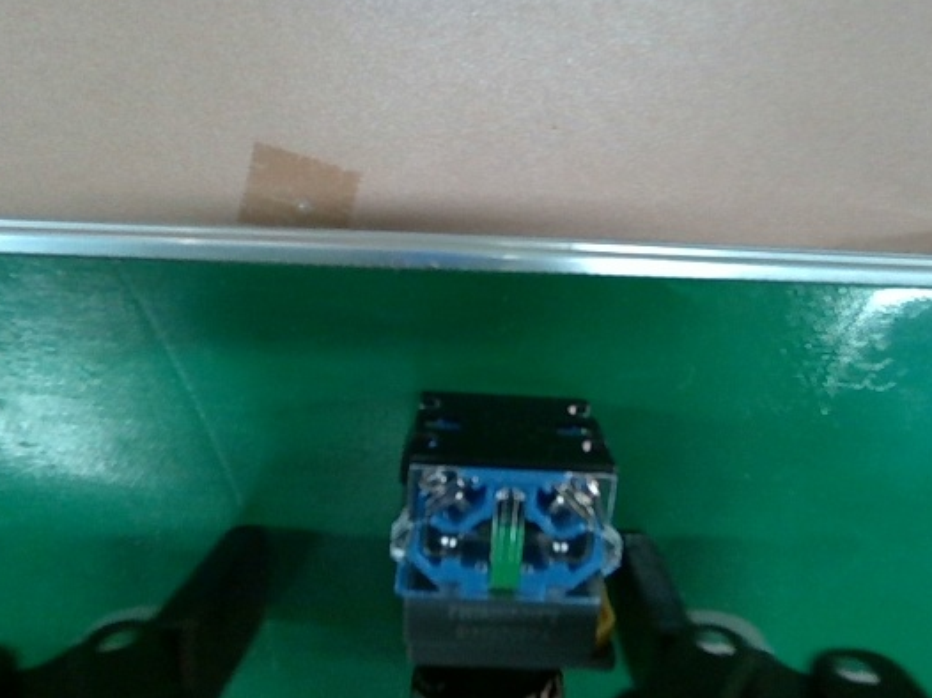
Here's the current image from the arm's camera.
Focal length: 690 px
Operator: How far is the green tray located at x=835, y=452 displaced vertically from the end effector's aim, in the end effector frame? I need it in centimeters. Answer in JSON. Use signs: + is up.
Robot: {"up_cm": 2.7}
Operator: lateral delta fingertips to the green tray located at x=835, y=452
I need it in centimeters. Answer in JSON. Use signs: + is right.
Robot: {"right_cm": 9.0}
